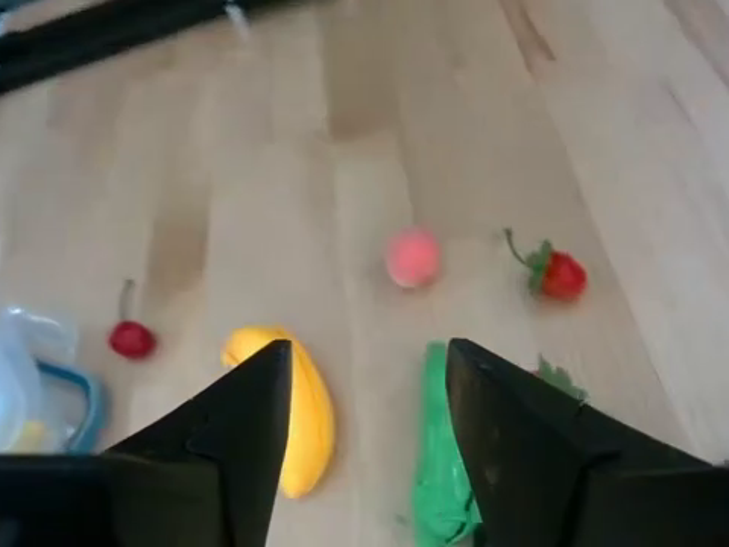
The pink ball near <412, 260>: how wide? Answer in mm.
~29 millimeters
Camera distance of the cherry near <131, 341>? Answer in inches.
~11.8 inches
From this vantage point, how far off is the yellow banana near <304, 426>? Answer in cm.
~23.2 centimeters
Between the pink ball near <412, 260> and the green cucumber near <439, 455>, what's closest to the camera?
The green cucumber
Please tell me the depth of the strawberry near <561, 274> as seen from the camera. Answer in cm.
~24.0 centimeters
